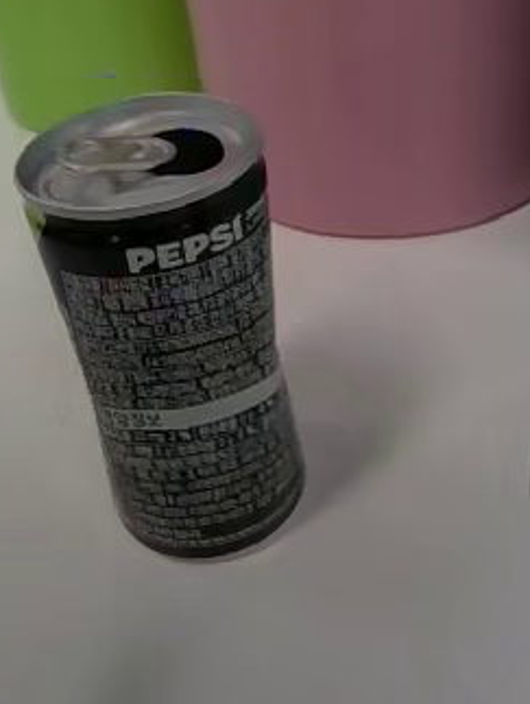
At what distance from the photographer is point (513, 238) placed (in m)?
0.312

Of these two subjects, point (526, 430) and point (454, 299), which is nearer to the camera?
point (526, 430)

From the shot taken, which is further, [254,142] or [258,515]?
[258,515]

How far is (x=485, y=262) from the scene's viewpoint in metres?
0.304

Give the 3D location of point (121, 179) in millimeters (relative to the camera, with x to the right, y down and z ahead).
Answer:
(-28, -34, 166)

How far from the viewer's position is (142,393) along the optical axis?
0.184 metres

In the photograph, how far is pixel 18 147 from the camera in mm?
418

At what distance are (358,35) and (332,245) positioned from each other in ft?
0.267

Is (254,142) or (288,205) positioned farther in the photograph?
(288,205)

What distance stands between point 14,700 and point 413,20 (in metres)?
0.219

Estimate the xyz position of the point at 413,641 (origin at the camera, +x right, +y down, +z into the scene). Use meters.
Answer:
(0.032, 0.063, 0.201)

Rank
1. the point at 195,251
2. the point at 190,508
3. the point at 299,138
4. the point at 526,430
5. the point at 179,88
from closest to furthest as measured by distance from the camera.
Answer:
the point at 195,251 < the point at 190,508 < the point at 526,430 < the point at 299,138 < the point at 179,88

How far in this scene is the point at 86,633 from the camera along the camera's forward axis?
0.210 meters

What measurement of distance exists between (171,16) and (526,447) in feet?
0.835

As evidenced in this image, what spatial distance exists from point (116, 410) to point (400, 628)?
80 millimetres

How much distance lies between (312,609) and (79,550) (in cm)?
6.2

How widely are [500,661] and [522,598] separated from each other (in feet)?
0.055

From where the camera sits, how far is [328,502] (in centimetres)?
23.2

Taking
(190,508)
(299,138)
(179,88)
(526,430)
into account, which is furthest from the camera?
(179,88)

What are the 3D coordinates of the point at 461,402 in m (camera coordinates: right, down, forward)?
(0.056, 0.013, 0.254)

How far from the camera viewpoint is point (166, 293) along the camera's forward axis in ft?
0.545

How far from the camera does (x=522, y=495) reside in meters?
0.227

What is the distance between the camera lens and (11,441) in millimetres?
260
